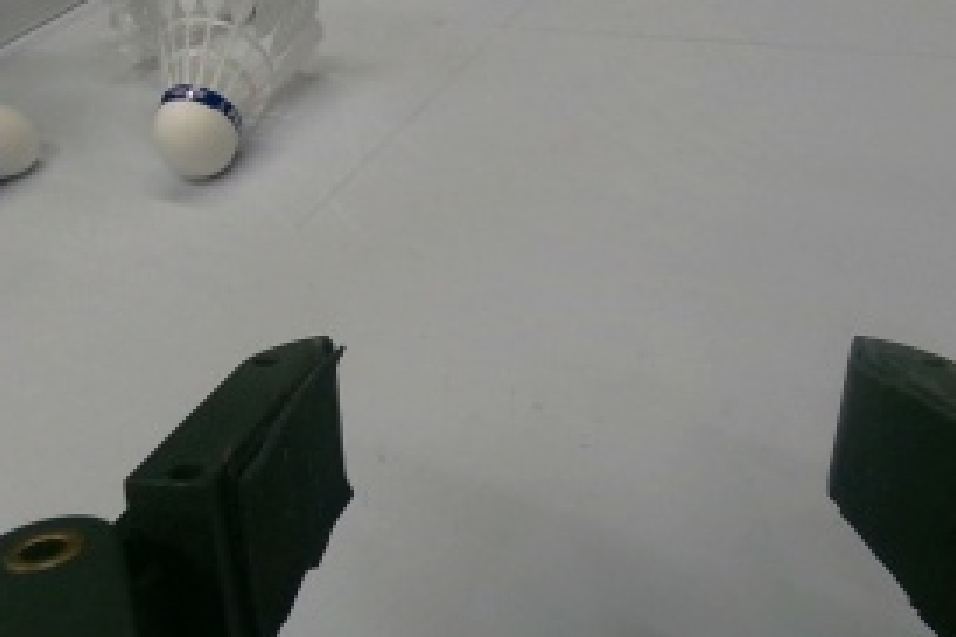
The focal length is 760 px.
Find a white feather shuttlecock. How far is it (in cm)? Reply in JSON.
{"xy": [236, 5], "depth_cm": 25.1}
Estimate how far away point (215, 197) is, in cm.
24.4
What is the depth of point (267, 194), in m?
0.241
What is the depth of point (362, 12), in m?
0.332
